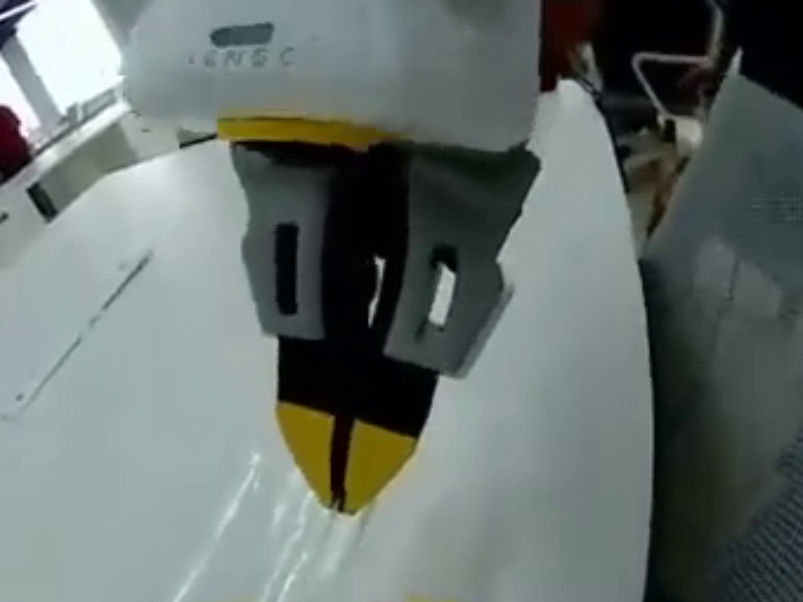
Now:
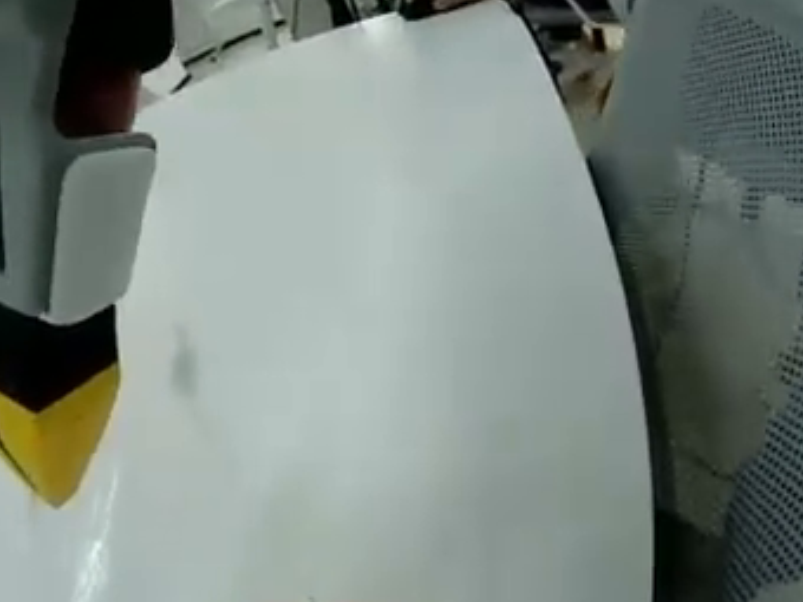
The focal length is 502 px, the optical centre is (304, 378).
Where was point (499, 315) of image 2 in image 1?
[548, 380]
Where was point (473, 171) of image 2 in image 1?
[541, 251]
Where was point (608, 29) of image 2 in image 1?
[680, 121]
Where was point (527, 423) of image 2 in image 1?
[559, 472]
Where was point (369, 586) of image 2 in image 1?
[411, 587]
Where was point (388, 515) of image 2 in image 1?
[435, 531]
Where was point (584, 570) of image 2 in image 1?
[589, 595]
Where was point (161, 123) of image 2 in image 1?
hidden
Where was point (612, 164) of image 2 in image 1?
[661, 264]
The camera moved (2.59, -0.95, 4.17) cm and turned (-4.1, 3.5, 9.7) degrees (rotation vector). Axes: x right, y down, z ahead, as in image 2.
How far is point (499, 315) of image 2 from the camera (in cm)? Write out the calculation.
In image 1: (548, 380)
Lens distortion: too large to triangulate
Depth by eye ≈ 23.7 cm
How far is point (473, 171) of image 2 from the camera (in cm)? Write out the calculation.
In image 1: (541, 251)
Lens distortion: too large to triangulate
Depth by eye ≈ 30.8 cm
